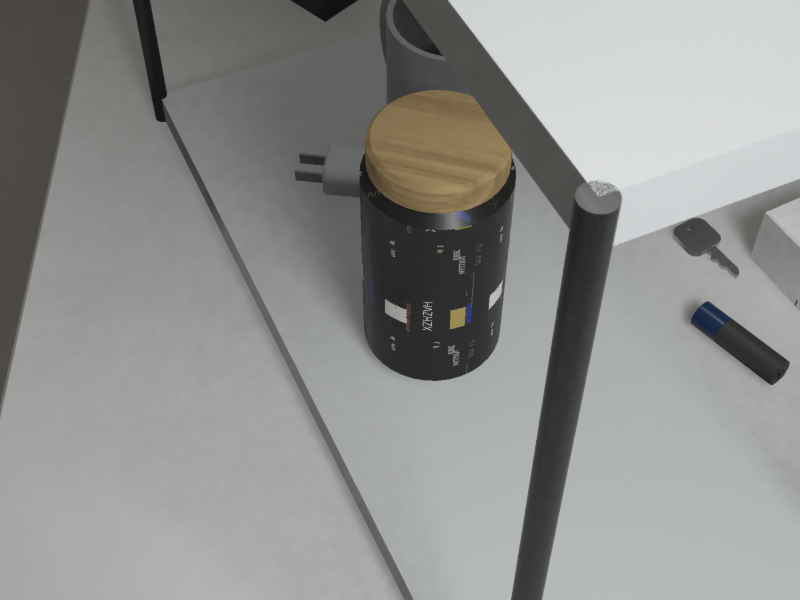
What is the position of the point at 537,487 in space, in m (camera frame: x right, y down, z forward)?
(0.034, 0.047, 0.321)

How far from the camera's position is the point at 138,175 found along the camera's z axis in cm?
70.5

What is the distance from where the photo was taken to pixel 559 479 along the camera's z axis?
317 millimetres

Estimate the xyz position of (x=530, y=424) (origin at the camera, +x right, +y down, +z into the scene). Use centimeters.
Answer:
(5.9, 5.7, 58.3)

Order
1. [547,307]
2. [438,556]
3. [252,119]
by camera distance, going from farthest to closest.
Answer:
[252,119] > [547,307] > [438,556]

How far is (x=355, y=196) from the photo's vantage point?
26.28 inches

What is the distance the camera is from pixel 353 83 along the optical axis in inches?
28.66

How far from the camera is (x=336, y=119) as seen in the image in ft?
2.327

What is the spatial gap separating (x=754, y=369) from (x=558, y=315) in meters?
0.372

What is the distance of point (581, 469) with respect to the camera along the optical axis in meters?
0.568

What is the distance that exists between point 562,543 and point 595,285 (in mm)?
308

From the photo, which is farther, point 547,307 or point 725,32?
point 547,307

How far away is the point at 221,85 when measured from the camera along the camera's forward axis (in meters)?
0.726

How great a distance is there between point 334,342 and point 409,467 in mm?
78

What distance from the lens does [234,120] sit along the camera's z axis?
708 millimetres

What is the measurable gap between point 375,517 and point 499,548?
0.180 feet

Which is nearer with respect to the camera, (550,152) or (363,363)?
(550,152)
